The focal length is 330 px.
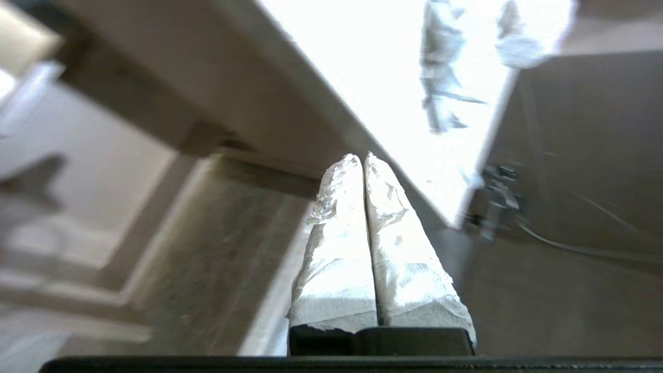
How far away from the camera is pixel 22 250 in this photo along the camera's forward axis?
1.838 feet

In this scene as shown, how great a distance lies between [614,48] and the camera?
15.60 inches

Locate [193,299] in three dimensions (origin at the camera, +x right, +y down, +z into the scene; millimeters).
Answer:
(-282, 225, 671)

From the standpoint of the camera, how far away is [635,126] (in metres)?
0.479

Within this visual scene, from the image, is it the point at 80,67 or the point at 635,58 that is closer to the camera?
the point at 635,58

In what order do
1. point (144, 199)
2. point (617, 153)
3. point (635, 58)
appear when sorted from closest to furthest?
1. point (635, 58)
2. point (617, 153)
3. point (144, 199)

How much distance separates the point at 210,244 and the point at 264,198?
161mm

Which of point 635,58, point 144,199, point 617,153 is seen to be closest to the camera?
point 635,58

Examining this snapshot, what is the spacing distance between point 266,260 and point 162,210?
225 mm

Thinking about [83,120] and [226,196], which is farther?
[226,196]

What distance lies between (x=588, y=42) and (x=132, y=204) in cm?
80.3

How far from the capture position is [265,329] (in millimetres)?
556

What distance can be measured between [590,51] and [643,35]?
0.158ft

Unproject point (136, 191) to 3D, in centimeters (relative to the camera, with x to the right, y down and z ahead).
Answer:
(-40.1, 0.8, 67.7)

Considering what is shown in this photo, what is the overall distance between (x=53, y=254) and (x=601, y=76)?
91.1 cm

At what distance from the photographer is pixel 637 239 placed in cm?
74.1

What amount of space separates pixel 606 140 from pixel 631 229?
0.337 meters

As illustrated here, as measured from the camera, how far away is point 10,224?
54.5 centimetres

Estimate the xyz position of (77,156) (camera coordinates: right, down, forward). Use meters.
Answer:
(-0.462, -0.058, 0.596)

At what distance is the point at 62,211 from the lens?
592mm

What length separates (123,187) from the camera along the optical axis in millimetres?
658

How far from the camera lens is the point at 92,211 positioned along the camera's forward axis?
0.627 metres

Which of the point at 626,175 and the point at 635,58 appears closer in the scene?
the point at 635,58
